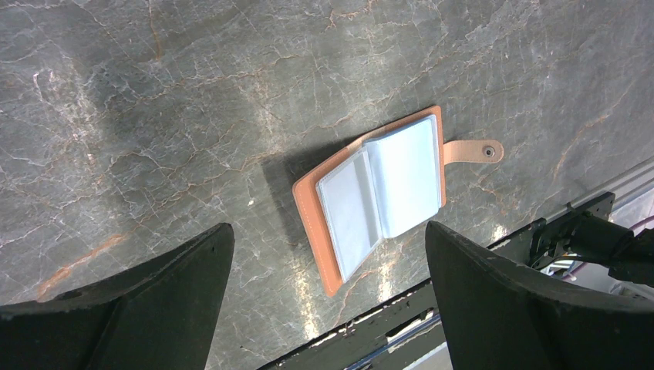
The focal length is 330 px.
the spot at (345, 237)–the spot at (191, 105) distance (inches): 5.5
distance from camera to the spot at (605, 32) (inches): 14.9
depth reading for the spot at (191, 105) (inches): 7.7
